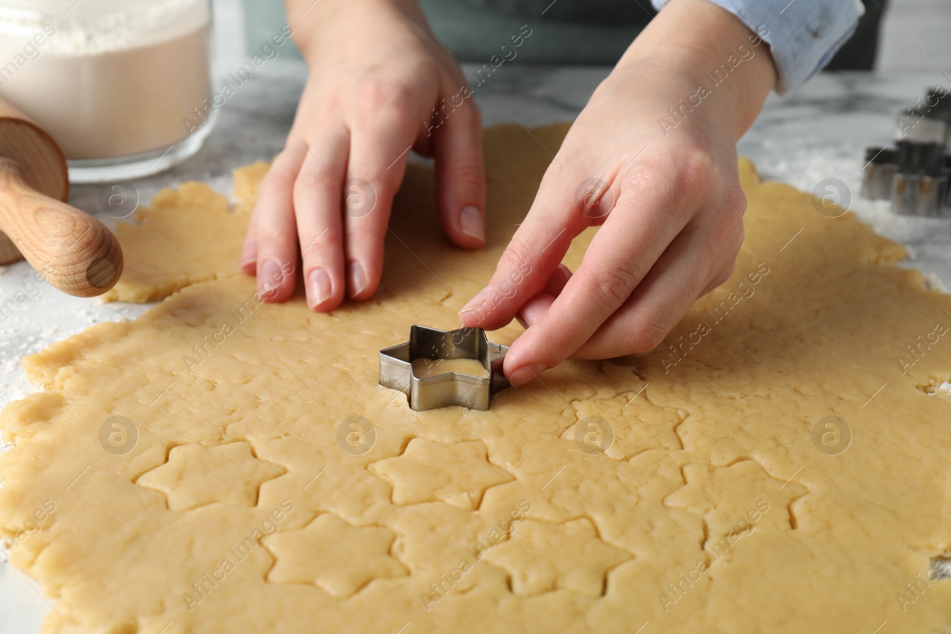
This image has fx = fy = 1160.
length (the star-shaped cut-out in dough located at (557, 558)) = 4.1 centimetres.
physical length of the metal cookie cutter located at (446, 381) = 3.9 centimetres.
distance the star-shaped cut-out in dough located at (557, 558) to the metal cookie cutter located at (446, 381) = 7.2 centimetres.
